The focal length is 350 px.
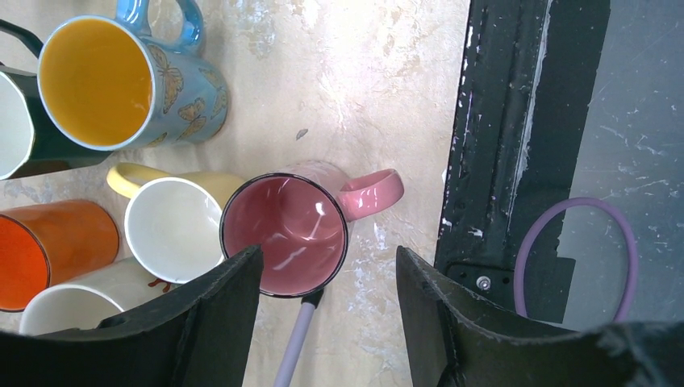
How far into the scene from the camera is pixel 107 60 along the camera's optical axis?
262 mm

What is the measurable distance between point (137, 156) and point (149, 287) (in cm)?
15.9

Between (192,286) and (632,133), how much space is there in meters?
0.362

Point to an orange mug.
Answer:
[41, 251]

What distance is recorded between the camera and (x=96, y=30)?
0.747 ft

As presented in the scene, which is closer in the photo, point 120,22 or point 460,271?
point 120,22

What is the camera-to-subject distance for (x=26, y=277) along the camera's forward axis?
0.332 metres

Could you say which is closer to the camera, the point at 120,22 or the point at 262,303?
the point at 120,22

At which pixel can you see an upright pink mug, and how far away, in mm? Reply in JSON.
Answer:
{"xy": [286, 234], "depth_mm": 332}

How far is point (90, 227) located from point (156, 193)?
140mm

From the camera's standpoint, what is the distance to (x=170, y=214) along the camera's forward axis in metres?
0.280

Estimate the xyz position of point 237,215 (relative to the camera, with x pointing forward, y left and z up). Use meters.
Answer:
(0.241, 0.076, -0.013)

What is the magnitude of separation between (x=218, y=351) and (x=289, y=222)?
247 mm

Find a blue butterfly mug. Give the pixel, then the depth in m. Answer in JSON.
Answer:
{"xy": [105, 81], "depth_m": 0.269}

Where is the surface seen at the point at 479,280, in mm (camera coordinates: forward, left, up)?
(333, -127, -81)

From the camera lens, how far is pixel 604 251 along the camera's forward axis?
31.7 centimetres

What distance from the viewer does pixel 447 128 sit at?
1.045 ft

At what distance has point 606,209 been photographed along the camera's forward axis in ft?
1.015

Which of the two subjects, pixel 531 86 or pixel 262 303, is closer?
pixel 531 86

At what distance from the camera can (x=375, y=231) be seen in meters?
0.343

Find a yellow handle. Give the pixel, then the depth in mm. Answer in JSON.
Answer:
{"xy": [123, 185], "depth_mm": 256}
